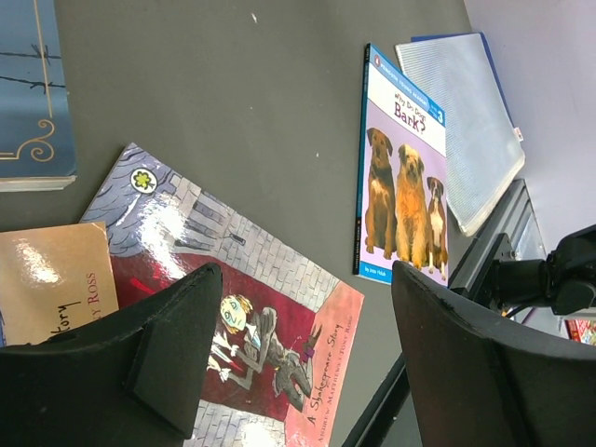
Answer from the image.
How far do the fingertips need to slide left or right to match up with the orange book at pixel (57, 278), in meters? 0.097 m to the left
